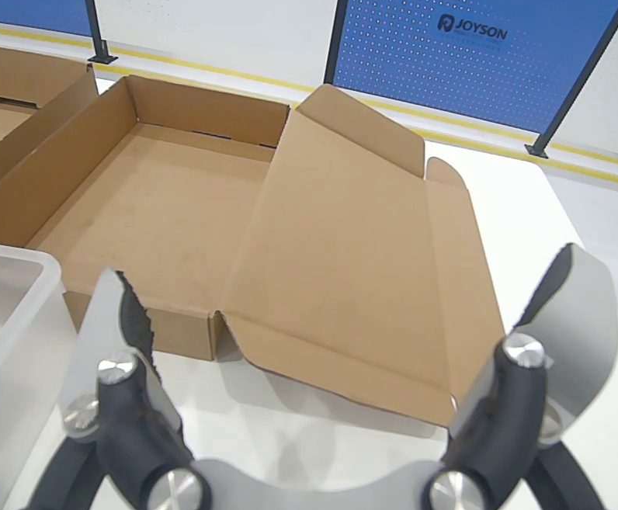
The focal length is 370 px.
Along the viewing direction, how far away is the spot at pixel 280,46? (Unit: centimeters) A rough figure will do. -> 224 centimeters.
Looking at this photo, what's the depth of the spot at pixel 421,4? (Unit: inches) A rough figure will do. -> 76 inches.
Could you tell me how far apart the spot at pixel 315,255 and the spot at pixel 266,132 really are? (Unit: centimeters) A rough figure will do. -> 24 centimeters.
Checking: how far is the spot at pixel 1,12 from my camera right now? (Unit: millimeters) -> 2298 millimeters.
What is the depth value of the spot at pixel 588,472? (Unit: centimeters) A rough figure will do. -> 28 centimeters.
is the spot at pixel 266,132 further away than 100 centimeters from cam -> No.
